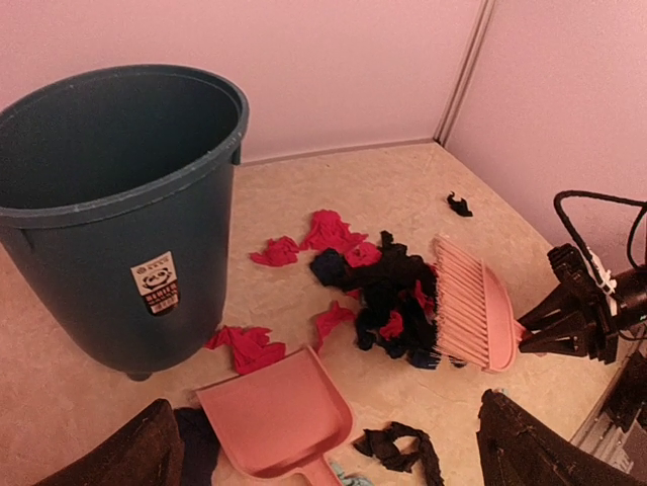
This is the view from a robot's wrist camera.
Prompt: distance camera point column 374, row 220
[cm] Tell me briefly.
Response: That's 63.0 cm.

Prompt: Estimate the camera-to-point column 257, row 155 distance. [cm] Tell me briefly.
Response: Maybe 71.6 cm.

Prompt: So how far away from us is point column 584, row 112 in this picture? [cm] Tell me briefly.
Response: I'd estimate 58.8 cm.

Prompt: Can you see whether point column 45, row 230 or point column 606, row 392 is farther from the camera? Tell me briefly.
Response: It's point column 606, row 392.

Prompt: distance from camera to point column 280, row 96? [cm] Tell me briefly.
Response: The depth is 64.5 cm.

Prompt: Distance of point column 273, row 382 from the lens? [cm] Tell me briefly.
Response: Approximately 38.3 cm.

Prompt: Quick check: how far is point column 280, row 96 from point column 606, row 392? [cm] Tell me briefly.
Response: My estimate is 79.6 cm.

